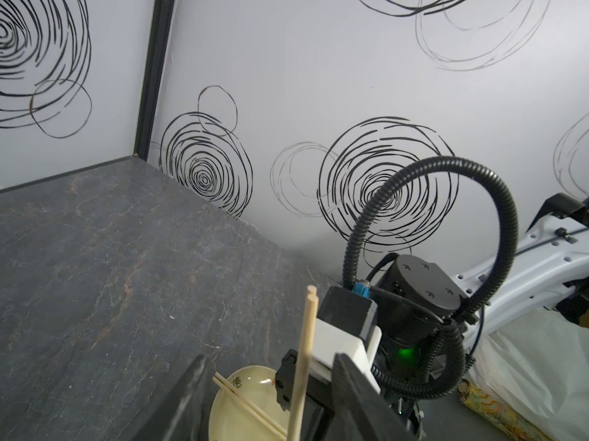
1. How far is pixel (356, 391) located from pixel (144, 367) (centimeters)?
36.5 centimeters
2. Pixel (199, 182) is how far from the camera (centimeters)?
73.0 centimeters
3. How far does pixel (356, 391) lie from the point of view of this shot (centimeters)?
7.2 centimeters
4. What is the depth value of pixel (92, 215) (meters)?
0.456 meters
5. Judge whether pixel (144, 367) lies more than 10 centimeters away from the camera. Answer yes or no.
Yes
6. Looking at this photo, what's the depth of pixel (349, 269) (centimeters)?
18.8 centimeters
